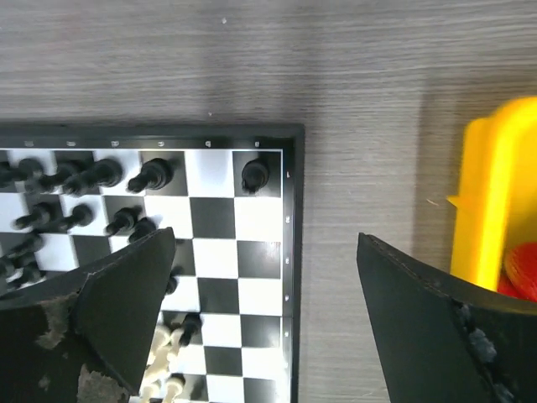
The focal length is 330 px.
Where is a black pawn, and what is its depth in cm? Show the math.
Pixel: (155, 175)
Edges: (141, 169), (160, 188)
Apparent span = √((160 − 141)² + (188 − 169)²) = 27 px
True span ≈ 1.7 cm
Depth = focal length × true span ÷ apparent span = 330 × 1.7 ÷ 27 = 20.8 cm
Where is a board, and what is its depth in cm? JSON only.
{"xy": [236, 270], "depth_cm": 24.1}
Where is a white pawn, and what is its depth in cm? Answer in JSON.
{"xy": [174, 385], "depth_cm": 27.7}
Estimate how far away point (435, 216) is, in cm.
23.1
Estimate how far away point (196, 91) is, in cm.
21.8
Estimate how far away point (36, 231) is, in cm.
24.6
